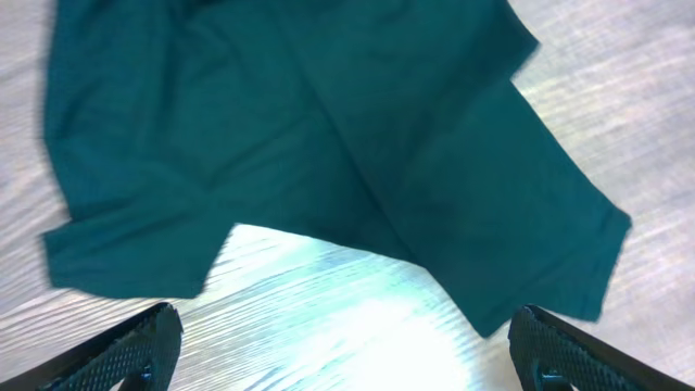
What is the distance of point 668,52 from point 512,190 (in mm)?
202

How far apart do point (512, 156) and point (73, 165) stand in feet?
1.435

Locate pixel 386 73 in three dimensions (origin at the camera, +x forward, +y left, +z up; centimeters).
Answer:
(34.2, -4.0, 11.8)

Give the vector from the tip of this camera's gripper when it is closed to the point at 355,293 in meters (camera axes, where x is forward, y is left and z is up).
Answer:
(0.268, -0.012, -0.068)

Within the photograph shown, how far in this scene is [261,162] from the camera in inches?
13.73

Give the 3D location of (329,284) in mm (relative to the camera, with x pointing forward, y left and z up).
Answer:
(362, 15, -92)

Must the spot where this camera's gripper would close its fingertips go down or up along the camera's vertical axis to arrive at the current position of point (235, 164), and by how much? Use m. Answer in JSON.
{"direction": "up", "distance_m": 0.064}

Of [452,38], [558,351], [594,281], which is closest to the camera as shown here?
[558,351]

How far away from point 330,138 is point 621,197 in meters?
0.304

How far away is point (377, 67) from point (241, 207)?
7.56 inches

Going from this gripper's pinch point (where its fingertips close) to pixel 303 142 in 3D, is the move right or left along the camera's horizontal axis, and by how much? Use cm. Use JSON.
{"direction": "left", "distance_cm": 4.0}

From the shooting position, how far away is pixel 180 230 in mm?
354

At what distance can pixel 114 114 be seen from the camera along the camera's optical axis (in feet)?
1.121

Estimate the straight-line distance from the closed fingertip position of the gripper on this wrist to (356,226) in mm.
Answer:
262

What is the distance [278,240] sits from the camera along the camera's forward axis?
1.170 ft

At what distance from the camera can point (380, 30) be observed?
1.110 feet

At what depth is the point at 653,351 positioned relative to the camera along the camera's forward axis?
0.373 m

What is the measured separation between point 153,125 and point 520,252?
39.1 centimetres

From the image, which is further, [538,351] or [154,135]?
[154,135]

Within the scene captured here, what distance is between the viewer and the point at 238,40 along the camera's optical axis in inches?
13.17

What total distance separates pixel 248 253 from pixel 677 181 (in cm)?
44.4

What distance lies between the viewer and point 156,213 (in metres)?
0.352

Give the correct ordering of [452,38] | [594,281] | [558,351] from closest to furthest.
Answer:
[558,351] → [452,38] → [594,281]

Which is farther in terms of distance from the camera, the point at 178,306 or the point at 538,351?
the point at 178,306

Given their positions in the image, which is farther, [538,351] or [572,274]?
[572,274]

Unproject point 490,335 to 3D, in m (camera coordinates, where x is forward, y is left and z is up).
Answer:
(0.369, -0.153, -0.148)

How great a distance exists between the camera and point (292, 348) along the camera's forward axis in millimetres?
367
